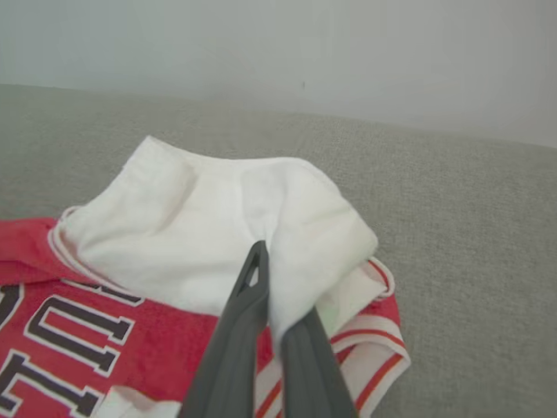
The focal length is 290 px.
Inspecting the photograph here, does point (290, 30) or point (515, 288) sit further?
point (290, 30)

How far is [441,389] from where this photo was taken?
0.447ft

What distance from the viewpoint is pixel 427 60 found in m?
0.419

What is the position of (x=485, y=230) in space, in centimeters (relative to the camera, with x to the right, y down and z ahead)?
(14.0, 1.5, 19.3)

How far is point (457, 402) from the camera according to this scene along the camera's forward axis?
0.436 feet

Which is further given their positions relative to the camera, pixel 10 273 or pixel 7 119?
pixel 7 119

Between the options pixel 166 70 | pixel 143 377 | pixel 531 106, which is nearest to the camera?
pixel 143 377

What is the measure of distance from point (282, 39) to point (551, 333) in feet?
1.590

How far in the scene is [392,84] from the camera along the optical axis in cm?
46.5

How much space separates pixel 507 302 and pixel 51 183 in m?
0.333

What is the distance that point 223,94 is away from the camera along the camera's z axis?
586 millimetres

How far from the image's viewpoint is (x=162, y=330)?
14.9 cm

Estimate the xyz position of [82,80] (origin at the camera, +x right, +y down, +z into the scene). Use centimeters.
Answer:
(-48.6, -31.7, 68.2)

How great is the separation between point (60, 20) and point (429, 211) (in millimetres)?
769

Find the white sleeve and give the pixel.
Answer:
[205,231]

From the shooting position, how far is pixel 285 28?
446 mm

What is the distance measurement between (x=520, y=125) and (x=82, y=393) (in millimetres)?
618

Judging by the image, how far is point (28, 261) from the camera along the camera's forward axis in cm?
14.9
